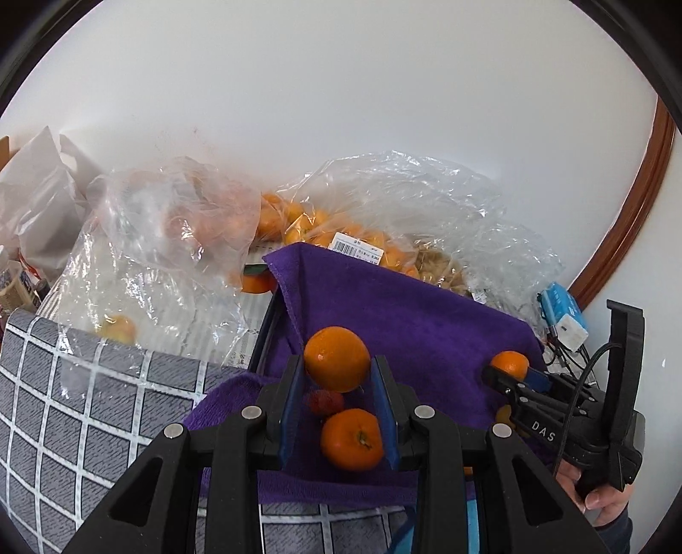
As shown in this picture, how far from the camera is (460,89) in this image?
24.0cm

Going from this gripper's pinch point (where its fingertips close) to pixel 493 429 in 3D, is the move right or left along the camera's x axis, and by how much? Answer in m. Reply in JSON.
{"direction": "right", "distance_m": 0.049}

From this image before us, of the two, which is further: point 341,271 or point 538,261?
point 538,261

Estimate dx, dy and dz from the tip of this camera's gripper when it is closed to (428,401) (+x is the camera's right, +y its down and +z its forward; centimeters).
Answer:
(7.8, 5.5, 7.2)

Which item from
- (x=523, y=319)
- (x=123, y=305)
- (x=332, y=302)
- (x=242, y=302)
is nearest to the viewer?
(x=123, y=305)

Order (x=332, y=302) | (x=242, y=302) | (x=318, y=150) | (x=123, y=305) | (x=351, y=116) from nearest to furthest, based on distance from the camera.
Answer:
1. (x=123, y=305)
2. (x=242, y=302)
3. (x=332, y=302)
4. (x=351, y=116)
5. (x=318, y=150)

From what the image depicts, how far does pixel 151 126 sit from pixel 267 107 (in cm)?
18.0

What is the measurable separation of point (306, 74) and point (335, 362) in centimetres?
32.5

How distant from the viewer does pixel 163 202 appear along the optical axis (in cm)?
17.9

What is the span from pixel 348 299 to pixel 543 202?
0.42 meters

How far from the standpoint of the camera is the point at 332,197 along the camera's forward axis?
0.925ft

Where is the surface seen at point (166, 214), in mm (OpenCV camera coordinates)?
(-144, -69, 180)

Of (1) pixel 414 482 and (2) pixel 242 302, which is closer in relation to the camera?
(1) pixel 414 482

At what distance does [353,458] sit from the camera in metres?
0.13

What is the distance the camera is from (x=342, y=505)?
114 mm

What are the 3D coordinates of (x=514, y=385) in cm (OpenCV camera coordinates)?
(14.6, 7.3, 17.1)

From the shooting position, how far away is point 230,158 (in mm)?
298

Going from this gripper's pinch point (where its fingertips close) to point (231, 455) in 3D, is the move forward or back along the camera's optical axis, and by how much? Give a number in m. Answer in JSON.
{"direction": "back", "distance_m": 0.074}

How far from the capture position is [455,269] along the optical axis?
30.8 cm

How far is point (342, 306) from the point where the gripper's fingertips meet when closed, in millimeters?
121

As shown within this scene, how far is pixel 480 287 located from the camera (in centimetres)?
30.7

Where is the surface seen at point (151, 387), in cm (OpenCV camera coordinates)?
(-12.5, 6.1, 13.6)

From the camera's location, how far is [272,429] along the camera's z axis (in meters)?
0.07

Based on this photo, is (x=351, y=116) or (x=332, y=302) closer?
(x=332, y=302)

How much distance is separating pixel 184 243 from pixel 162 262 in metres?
0.02

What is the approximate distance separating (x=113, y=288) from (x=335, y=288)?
20.1 centimetres

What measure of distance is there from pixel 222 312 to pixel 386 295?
159 millimetres
